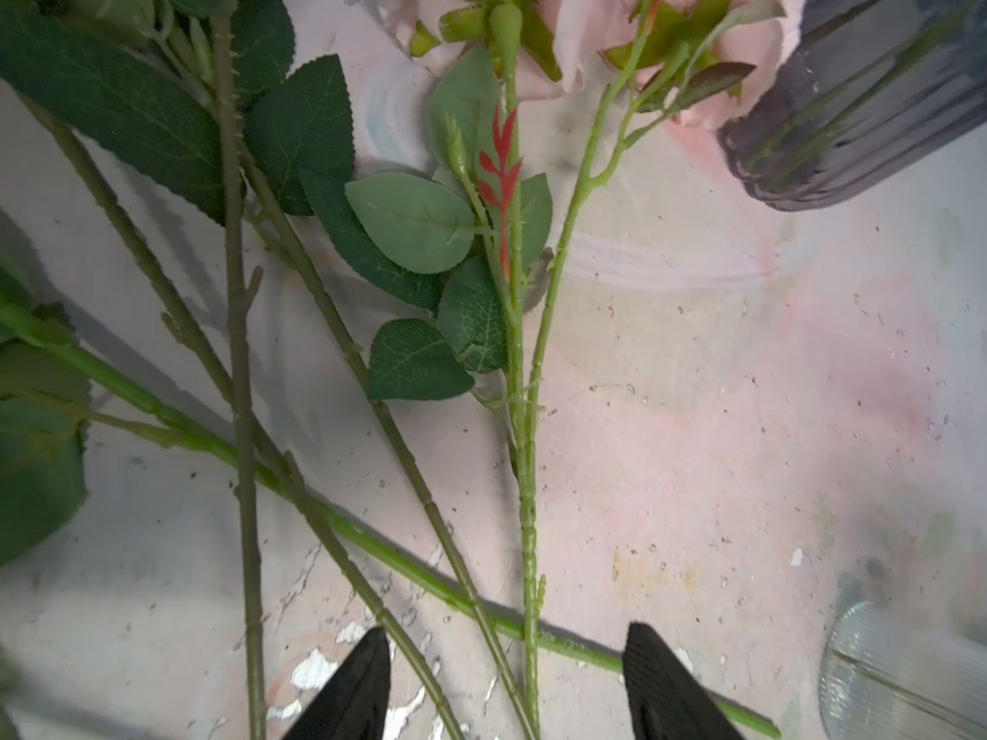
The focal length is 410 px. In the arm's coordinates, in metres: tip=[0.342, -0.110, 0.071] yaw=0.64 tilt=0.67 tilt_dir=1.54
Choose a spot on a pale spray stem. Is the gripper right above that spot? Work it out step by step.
Pale spray stem: at (526, 513)
Where the gripper would land: (435, 552)
Gap right in the image ≈ 0.029 m
Gap up in the image ≈ 0.012 m
Image right, in the arm's axes = (cos(yaw), sin(yaw)) = (cos(0.64), sin(0.64)) = (0.802, 0.597)
Image up, in the arm's axes = (-sin(yaw), cos(yaw)) = (-0.597, 0.802)
Move = gap right × image right + gap up × image up = 0.029 × (0.802, 0.597) + 0.012 × (-0.597, 0.802) = (0.016, 0.027) m
New position = tip + move = (0.342, -0.110) + (0.016, 0.027) = (0.358, -0.083) m
Distance to move = √(0.016² + 0.027²) = 0.031 m
Lined up (within 0.02 m)? 0.031 ≥ 0.02, so no
